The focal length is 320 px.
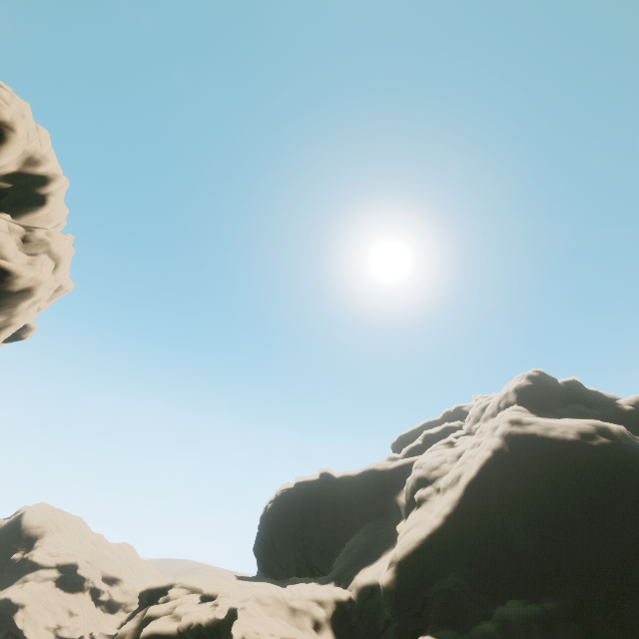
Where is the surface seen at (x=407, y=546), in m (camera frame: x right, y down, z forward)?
(6.65, 17.11, 24.06)

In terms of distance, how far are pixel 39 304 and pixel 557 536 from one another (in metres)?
43.5

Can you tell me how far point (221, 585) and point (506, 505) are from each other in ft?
78.5

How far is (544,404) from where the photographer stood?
3681 cm

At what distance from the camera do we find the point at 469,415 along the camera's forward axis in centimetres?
4519

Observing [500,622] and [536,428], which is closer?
[500,622]

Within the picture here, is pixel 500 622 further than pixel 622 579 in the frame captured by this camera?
No

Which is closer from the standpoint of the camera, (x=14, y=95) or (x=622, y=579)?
(x=622, y=579)

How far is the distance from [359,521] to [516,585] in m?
20.8

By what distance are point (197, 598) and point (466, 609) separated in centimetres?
2121

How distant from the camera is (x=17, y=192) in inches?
1003

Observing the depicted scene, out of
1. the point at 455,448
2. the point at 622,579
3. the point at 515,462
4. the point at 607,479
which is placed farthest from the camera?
the point at 455,448

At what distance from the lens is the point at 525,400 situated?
1465 inches

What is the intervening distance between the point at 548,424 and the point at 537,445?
300 centimetres

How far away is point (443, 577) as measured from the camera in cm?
2141

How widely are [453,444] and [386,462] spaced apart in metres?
8.63

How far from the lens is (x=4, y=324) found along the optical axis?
2638cm

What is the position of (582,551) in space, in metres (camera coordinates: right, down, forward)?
(17.06, 15.05, 20.72)

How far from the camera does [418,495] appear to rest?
30.6 meters

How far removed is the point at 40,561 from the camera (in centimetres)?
6456

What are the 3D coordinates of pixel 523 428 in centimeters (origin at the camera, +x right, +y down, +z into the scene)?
(1827, 978, 2859)

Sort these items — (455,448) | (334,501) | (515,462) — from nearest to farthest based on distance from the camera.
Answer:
(515,462)
(455,448)
(334,501)

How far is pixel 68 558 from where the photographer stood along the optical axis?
2643 inches
